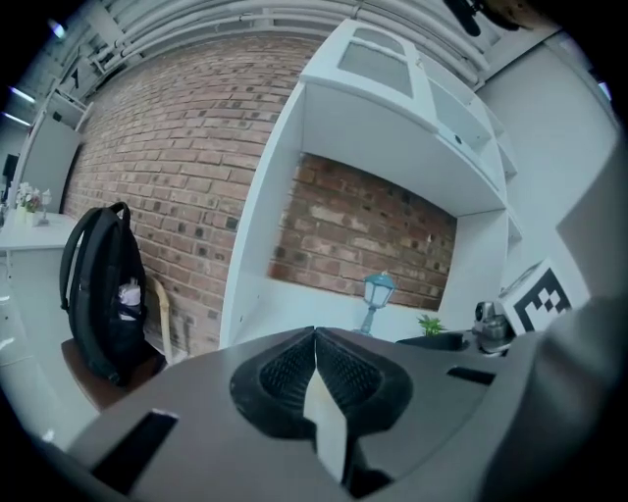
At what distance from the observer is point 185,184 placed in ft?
1.518

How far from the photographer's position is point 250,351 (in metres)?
0.072

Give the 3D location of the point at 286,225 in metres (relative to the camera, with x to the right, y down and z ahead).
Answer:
(-0.093, -0.097, 0.511)

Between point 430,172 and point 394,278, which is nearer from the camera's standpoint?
point 430,172

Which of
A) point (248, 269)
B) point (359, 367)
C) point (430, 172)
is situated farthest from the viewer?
point (430, 172)

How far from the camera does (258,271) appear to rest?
0.323m

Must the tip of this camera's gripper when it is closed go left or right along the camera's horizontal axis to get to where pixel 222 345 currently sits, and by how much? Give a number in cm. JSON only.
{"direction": "left", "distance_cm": 15.7}

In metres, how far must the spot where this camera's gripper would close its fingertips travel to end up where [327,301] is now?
0.359

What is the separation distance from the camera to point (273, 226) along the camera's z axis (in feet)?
1.189

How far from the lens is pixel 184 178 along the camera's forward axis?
0.461 metres

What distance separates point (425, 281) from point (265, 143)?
2.974 ft

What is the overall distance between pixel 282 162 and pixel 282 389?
322 millimetres

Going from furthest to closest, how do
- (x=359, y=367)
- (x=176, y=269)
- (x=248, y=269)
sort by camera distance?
1. (x=176, y=269)
2. (x=248, y=269)
3. (x=359, y=367)

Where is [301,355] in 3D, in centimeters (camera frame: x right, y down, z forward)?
(-0.7, 6.9, 8.8)

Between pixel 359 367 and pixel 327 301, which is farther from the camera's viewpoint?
pixel 327 301

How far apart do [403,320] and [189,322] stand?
2.780 feet

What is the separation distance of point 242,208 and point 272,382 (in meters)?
0.539

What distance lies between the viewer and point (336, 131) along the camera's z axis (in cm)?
32.2

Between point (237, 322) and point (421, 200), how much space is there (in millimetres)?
795

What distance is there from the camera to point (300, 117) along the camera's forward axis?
0.861 feet

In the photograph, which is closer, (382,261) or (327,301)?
(327,301)

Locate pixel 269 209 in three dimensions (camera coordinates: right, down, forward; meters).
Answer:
(-0.084, -0.084, 0.277)

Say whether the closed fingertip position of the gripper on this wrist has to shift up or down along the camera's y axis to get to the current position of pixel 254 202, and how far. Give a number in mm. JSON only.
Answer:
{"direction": "up", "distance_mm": 124}

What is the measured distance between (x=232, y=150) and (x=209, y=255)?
419 millimetres

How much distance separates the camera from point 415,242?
22.46 inches

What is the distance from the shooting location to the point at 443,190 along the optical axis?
1.291 feet

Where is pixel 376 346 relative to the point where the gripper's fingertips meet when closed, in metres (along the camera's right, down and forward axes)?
(0.030, 0.003, -0.034)
